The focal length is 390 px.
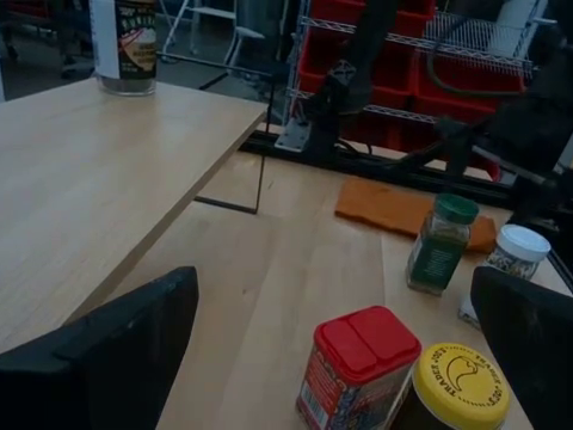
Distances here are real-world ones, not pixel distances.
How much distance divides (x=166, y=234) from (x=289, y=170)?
0.891 ft

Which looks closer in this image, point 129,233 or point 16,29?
point 129,233

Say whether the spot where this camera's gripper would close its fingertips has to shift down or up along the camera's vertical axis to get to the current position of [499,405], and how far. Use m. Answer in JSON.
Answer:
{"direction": "down", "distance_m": 0.075}

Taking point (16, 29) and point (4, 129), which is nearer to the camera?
point (4, 129)

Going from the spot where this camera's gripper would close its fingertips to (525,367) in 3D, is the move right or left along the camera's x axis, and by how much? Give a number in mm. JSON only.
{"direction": "right", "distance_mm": 39}

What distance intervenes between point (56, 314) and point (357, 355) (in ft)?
0.540

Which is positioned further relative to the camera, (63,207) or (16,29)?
(16,29)

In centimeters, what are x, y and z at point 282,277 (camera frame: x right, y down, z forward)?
(-0.4, 6.8, 42.1)

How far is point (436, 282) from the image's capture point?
42.0cm

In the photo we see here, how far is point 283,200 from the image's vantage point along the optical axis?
574 millimetres

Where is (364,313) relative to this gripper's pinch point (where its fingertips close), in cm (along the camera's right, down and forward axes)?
(4.0, 4.9, 15.9)

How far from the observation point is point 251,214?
1.730ft

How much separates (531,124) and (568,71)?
77 millimetres

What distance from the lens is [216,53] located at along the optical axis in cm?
421.2

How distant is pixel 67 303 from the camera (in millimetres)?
159

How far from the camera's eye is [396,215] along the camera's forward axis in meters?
0.568

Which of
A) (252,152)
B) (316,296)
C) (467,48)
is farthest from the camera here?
(467,48)

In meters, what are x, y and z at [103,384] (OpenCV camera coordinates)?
(-0.031, 0.029, 0.066)

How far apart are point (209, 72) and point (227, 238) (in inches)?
146.51

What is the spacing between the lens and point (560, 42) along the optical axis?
402 millimetres

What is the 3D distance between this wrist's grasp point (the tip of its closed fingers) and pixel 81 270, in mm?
126

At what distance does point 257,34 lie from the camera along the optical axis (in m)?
3.206

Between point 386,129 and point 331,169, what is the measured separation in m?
1.474

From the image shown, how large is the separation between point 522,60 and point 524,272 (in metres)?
2.003

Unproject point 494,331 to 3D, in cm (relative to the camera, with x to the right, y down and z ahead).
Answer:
(5.2, 2.9, 9.4)

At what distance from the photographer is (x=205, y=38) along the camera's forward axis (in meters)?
4.610

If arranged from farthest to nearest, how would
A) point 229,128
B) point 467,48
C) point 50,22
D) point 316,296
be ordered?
point 50,22 → point 467,48 → point 316,296 → point 229,128
